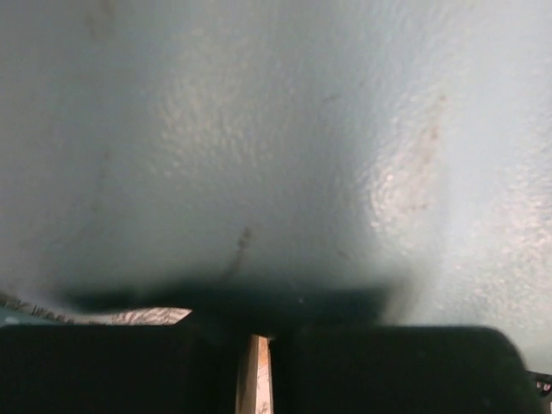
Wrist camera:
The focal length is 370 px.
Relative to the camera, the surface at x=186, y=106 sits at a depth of 0.06 m.
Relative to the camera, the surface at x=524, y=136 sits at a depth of 0.07 m.
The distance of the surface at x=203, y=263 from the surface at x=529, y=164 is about 0.07 m.
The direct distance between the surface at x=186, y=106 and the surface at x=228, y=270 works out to 0.03 m.
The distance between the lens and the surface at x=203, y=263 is 0.07 m.
